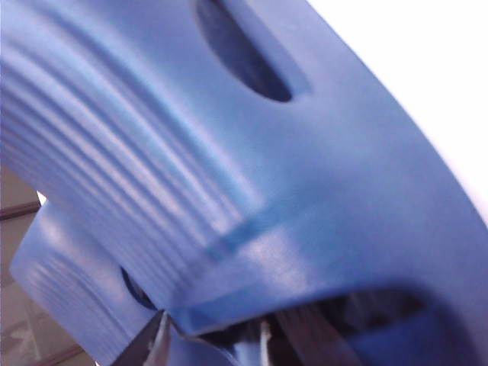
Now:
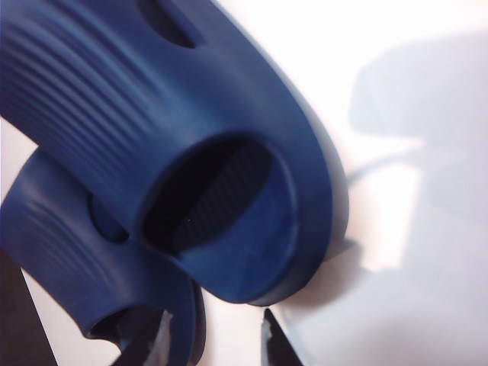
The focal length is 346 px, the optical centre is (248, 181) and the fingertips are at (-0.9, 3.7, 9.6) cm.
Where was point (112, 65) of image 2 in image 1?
[155, 140]
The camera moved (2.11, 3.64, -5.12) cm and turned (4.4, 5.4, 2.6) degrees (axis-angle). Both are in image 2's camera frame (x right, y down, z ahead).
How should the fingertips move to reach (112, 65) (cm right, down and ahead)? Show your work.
Match in image 1: (155, 140)
Lens distortion: small
Corrected for the turn = (155, 140) rotated by (-4.4, -5.4, -2.6) degrees = (118, 171)
Shift in y = 171 − 65 = 106 px
Pixels from centre = 171 − 181 = -10 px
Depth = (focal length × move down − pixels from centre × move ahead) / shift = (346 × 3.64 − (-10) × (-5.12)) / 106 = (1259.44 − 51.2) / 106 = 1208.24 / 106 = 11.4 cm
Right of the camera = (x − centre x) × depth / focal length = (112 − 248) × 11.4 / 346 = -4.5 cm
Down from the camera = (y − centre y) × depth / focal length = (65 − 181) × 11.4 / 346 = -3.8 cm
From the fingertips = (right, down, depth) − fingertips = (-4.5, -3.8, 11.4) − (-0.9, 3.7, 9.6) = (-3.6, -7.5, 1.8) cm
Is that point where the fingertips would close? no
